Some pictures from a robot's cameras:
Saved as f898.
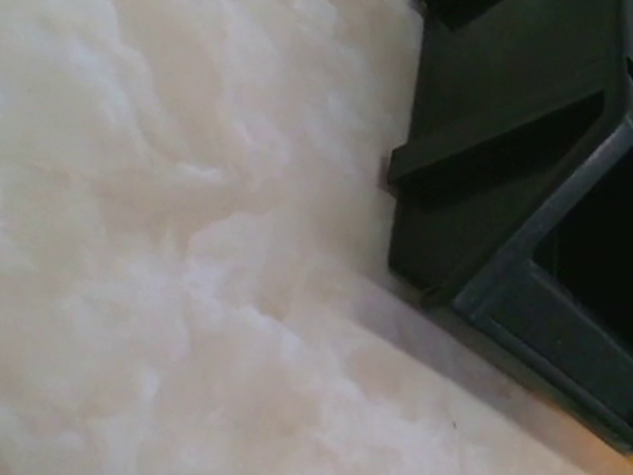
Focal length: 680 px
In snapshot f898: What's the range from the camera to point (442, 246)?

19.8 cm

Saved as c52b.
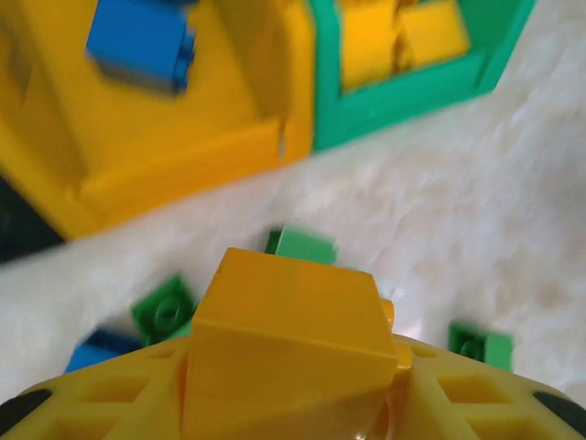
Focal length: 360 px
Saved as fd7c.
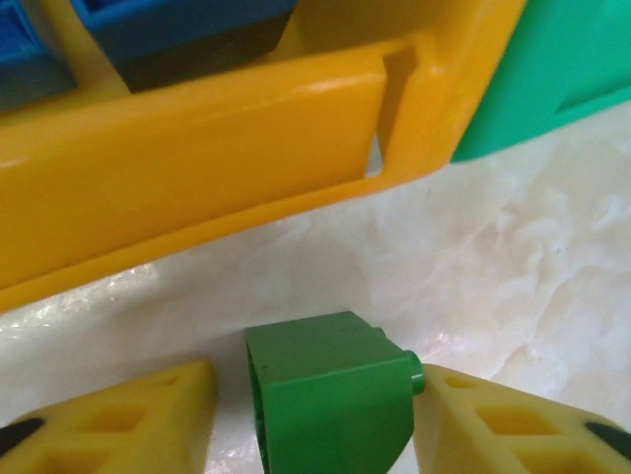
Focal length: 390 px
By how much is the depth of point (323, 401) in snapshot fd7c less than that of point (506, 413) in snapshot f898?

17.3 cm

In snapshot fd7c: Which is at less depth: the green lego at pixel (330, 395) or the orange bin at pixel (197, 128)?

the orange bin

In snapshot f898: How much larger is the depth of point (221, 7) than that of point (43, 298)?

6.2 cm

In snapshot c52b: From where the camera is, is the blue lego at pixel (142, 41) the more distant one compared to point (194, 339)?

yes

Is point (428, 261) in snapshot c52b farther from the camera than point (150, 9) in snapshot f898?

yes

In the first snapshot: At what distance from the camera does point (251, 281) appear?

17.3 cm

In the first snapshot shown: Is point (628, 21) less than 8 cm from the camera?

no

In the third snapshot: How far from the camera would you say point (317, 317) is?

9.9 cm

